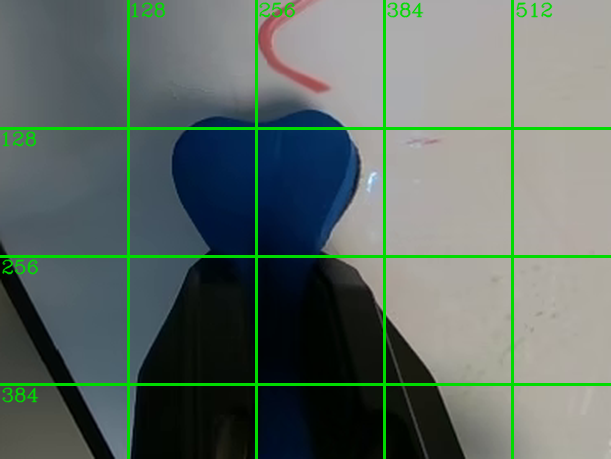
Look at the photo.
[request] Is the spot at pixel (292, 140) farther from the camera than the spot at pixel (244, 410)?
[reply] Yes
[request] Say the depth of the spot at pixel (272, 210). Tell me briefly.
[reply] Roughly 126 mm.
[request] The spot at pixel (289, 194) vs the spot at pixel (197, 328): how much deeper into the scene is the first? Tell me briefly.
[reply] Close to 29 mm.
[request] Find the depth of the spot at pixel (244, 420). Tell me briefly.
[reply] Roughly 84 mm from the viewpoint.
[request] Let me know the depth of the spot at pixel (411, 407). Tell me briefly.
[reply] 91 mm.
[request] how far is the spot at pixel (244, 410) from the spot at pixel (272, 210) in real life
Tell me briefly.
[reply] Approximately 51 mm.
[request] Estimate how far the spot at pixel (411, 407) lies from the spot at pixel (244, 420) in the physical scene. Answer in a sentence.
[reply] It comes to 24 mm.
